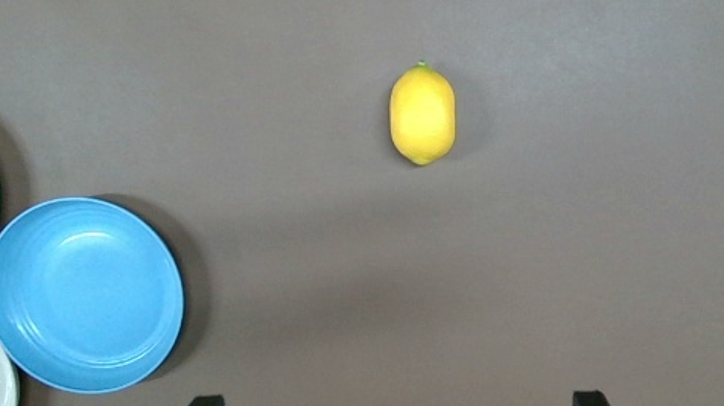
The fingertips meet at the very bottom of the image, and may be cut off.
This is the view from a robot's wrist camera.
Input: Is the gripper pointing at the lemon tightly enough, meaning within 2 inches? Yes or no?
Output: No
Input: If we only count the gripper's forward direction, how far is the lemon from the fingertips? Roughly is fine. Spell it out.
Output: Fourteen inches
